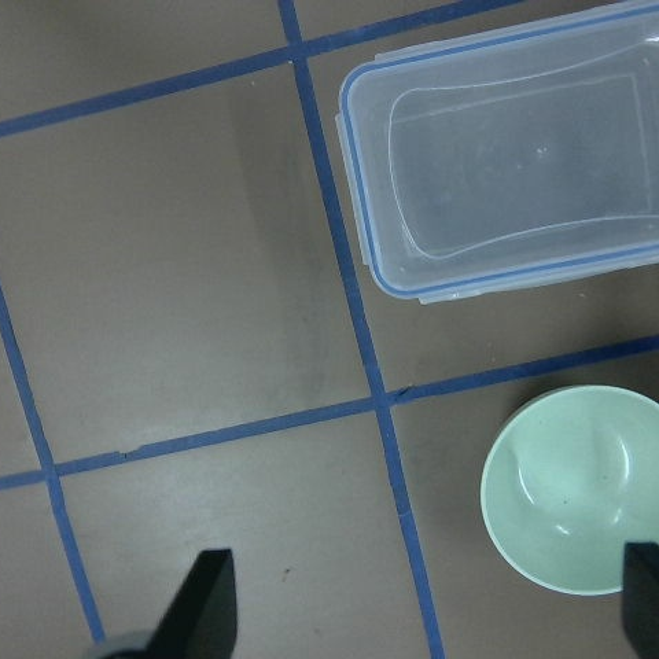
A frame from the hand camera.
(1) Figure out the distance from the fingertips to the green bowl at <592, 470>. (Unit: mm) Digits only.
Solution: 317
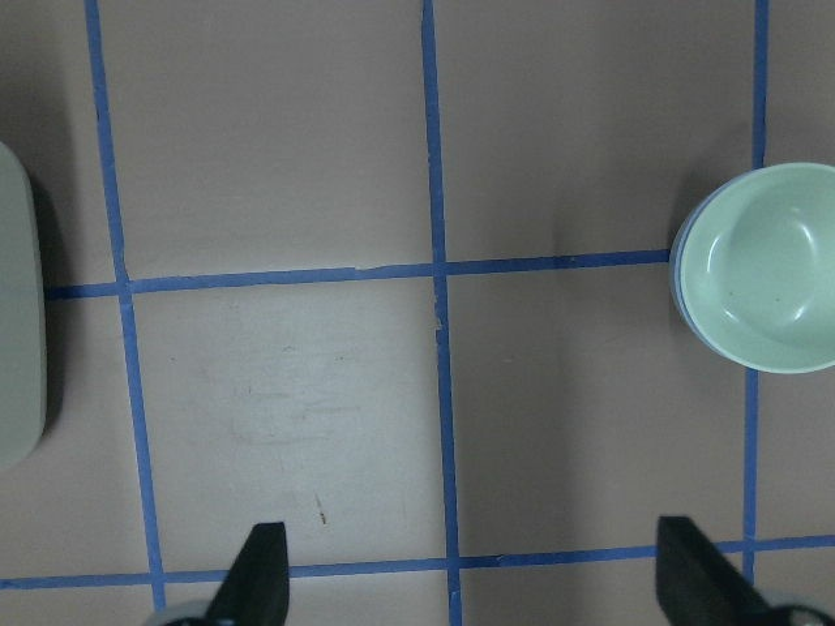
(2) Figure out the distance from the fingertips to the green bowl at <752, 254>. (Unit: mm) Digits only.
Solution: 384
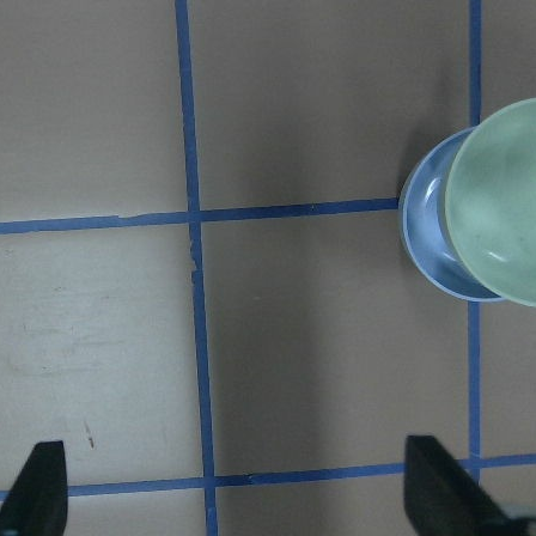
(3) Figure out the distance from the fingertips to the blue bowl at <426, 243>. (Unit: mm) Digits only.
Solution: 344
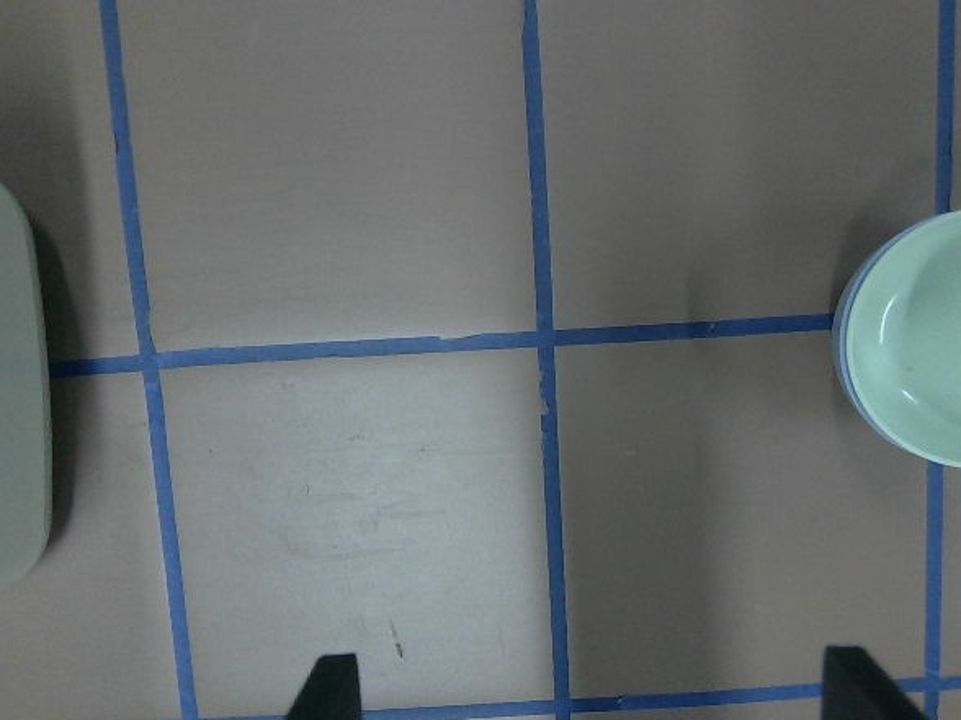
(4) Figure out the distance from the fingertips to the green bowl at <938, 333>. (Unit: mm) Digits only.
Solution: 383
